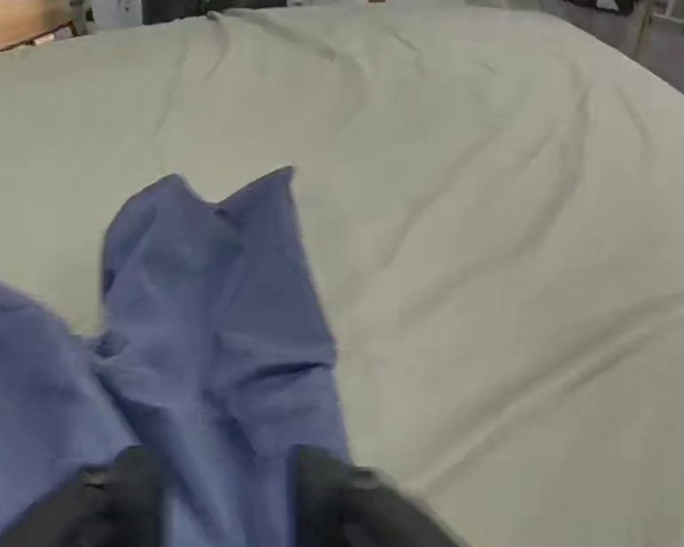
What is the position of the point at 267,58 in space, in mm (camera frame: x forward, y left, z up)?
(550, 81, 251)

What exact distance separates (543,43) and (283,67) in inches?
16.60

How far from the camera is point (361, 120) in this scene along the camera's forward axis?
451 millimetres

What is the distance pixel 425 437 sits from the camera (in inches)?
9.36

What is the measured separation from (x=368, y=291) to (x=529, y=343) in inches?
3.95

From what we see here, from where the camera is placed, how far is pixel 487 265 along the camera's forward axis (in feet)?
1.064

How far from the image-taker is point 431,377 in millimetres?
262

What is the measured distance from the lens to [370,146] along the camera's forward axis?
16.46 inches

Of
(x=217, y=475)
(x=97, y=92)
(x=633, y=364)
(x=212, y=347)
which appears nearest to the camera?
(x=217, y=475)

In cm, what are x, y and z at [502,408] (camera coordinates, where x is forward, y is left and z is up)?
(25.2, -8.5, -6.9)

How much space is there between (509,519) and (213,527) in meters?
0.131

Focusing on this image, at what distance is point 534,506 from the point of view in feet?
0.707

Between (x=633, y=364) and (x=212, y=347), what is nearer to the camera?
(x=212, y=347)

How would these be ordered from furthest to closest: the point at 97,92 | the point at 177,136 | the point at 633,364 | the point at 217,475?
the point at 97,92 → the point at 177,136 → the point at 633,364 → the point at 217,475

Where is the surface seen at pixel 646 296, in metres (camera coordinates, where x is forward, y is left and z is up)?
(0.317, -0.213, -0.019)

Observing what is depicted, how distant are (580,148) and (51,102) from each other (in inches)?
21.97

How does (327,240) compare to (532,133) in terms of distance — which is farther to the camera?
(532,133)

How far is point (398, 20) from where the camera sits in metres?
0.693

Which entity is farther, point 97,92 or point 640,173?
point 97,92

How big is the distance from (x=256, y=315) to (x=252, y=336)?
13 millimetres

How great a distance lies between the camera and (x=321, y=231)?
1.099 ft

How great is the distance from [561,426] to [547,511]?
0.156 ft

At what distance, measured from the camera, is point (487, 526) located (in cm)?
20.8
